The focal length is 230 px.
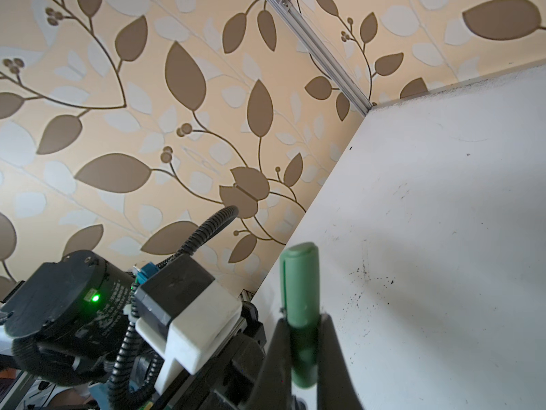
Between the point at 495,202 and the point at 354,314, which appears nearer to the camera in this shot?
the point at 495,202

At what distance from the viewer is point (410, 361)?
28.4 centimetres

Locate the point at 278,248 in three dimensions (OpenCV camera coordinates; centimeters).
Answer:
(2.8, 14.1, 80.6)

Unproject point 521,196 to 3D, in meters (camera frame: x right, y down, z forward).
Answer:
(0.329, -0.010, 0.261)

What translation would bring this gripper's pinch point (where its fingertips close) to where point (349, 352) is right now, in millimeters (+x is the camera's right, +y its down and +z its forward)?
(115, 175, 268)

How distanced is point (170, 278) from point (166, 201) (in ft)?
1.977

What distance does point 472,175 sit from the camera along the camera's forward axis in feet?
1.086

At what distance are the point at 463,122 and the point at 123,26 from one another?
78.6 centimetres

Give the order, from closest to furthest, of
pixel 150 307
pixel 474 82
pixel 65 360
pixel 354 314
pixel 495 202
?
pixel 150 307
pixel 65 360
pixel 495 202
pixel 354 314
pixel 474 82

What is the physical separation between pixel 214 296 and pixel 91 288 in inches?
3.87

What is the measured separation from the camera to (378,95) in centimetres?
70.4

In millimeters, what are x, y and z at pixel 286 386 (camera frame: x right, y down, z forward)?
(5, 50, 70)

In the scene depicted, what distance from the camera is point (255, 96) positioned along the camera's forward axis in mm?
694

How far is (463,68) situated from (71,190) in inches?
37.40

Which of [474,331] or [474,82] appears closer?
[474,331]

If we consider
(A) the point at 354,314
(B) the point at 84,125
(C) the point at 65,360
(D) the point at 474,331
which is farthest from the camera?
(B) the point at 84,125

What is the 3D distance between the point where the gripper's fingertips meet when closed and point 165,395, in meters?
0.125

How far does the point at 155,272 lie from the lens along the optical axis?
0.140 meters

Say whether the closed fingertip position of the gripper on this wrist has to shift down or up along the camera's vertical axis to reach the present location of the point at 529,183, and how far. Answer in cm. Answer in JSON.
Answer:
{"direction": "up", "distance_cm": 7.4}

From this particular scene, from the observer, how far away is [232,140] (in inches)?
27.49

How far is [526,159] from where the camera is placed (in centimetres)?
27.8

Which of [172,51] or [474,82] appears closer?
[474,82]

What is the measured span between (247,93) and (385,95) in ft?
1.415

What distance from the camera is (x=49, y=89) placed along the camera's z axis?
577mm

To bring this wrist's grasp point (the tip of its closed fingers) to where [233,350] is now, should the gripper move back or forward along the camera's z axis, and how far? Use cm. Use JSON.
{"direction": "forward", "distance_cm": 8.3}

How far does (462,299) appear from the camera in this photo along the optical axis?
0.266 meters

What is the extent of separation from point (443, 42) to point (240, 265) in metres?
0.769
